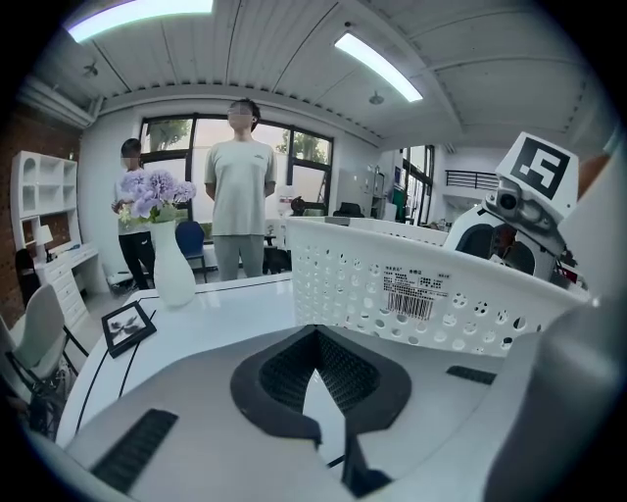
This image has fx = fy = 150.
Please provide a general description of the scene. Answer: The photo shows an indoor room with a white table in the foreground, on which there are a white plastic basket, a vase of purple flowers and a small dark-framed picture. Two people stand behind the table in front of large windows, and a white shelving unit and desk are on the left. A gripper is visible at the bottom of the view, and another device bearing a black-and-white square marker is on the right.
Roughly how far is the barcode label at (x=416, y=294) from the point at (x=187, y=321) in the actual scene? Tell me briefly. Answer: 39.6 centimetres or so.
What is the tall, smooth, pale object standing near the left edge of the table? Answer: It is a vase holding purple flowers.
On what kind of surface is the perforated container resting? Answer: A white tabletop.
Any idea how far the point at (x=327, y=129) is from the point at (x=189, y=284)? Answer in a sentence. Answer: It comes to 324.5 centimetres.
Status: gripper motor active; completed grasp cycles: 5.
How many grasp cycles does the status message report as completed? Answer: The status message reports 5 completed grasp cycles.
